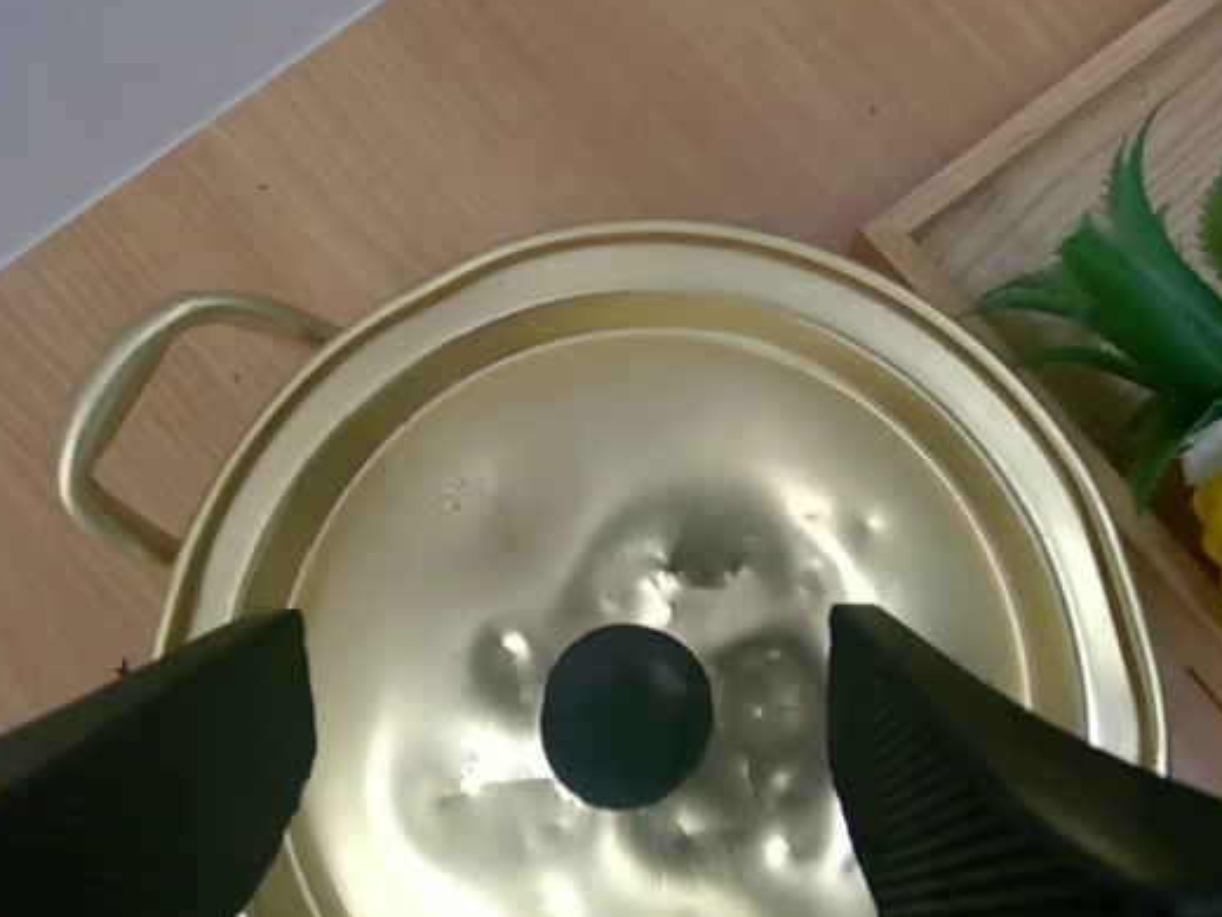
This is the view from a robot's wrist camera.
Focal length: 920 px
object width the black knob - 26 millimetres
